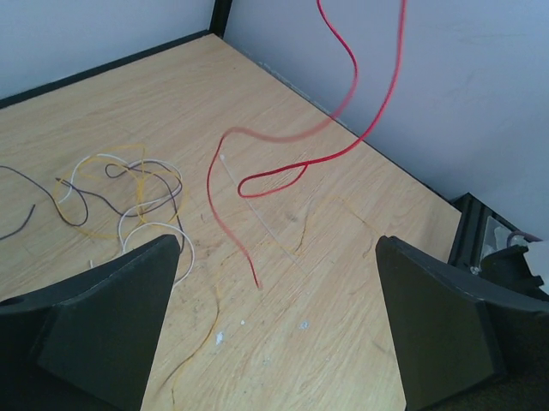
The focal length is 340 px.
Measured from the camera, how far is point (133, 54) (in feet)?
2.231

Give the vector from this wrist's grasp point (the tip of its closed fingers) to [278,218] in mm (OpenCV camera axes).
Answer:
(12, 2, 394)

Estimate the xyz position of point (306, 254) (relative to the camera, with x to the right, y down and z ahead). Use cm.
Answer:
(5.0, 7.5, 52.3)

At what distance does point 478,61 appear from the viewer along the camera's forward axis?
617mm

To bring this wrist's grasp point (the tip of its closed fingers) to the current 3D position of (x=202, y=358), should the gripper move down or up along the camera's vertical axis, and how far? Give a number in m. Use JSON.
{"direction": "down", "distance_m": 0.159}

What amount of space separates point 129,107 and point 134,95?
0.033m

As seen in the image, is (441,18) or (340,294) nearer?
(340,294)

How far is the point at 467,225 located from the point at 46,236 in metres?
0.743

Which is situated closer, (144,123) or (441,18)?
(144,123)

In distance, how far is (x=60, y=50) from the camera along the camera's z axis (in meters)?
0.550

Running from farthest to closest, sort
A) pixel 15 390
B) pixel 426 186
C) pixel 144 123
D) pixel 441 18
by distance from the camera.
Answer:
pixel 426 186
pixel 441 18
pixel 144 123
pixel 15 390

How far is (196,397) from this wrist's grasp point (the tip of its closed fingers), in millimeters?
298

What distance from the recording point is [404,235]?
0.621 metres

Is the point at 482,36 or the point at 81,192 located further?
the point at 482,36

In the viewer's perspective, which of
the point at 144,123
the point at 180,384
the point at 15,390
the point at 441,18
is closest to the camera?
the point at 15,390

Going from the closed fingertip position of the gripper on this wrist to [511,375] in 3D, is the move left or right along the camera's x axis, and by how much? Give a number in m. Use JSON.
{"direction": "right", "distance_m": 0.052}

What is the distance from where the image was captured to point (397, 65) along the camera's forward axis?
69.2cm

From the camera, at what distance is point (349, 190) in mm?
641

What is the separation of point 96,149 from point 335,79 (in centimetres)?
53.7

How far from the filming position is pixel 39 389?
0.222 ft

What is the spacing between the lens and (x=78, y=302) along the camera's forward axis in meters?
0.076

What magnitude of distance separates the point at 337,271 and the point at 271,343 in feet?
0.526

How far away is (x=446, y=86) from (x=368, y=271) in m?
0.416

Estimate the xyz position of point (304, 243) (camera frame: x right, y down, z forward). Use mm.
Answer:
(48, 59, 534)

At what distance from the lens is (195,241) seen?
1.548ft

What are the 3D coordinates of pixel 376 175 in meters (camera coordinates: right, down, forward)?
(0.209, -0.063, 0.692)

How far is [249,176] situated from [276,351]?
0.282m
